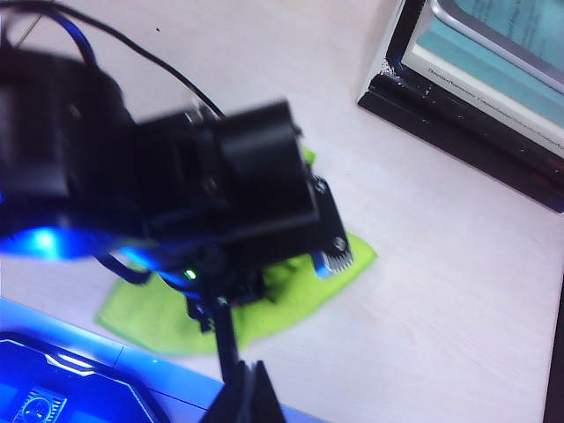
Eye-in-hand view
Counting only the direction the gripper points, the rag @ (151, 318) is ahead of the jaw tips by 0.182 metres.
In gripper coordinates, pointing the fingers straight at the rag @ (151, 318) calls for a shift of 0.112 metres to the left and 0.179 metres down.
